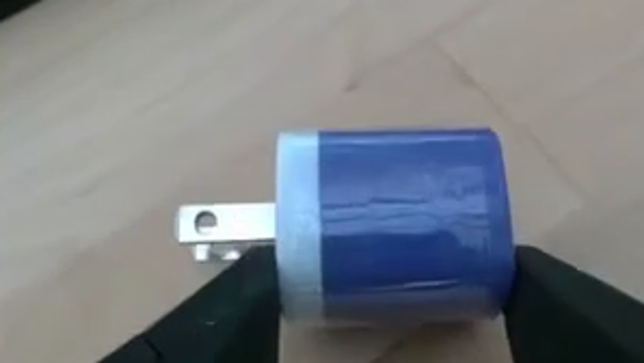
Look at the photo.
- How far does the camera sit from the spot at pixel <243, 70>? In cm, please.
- ~14.9 centimeters
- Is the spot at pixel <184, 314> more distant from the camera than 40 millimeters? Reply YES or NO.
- YES
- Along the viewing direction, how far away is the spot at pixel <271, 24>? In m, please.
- ~0.153 meters
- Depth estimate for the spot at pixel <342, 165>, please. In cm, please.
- ~10.2 centimeters
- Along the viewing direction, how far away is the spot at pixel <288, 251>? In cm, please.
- ~9.8 centimeters
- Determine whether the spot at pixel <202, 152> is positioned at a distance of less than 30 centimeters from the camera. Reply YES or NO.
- YES
